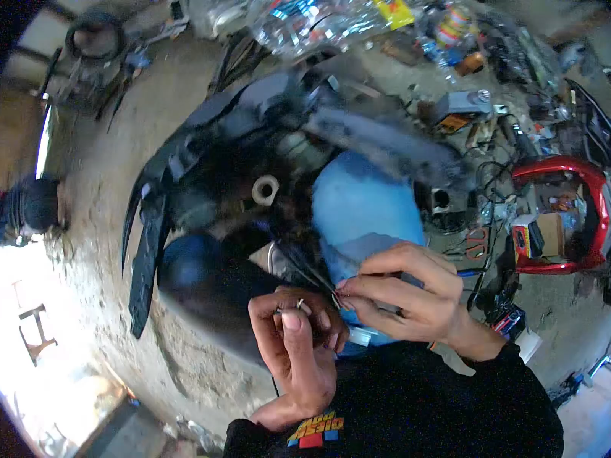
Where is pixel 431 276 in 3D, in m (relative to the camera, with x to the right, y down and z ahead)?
(0.099, 0.038, 0.163)

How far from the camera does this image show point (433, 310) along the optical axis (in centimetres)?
15.4

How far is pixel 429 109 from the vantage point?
0.559m

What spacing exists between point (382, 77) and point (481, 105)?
318 mm

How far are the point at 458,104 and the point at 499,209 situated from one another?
1.302ft

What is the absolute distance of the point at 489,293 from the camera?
0.607 meters

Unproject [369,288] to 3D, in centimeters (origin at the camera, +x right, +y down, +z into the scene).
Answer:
(4.7, 4.5, 16.7)

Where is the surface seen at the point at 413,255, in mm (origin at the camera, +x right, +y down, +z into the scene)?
(82, 20, 165)

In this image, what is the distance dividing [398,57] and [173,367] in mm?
1509

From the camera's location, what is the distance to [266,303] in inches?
6.95

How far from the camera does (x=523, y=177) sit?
53.4 cm

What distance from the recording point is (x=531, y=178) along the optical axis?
0.536m

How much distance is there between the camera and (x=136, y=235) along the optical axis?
0.221 metres

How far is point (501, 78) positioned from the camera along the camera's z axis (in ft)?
1.563

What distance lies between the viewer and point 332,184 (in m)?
0.223
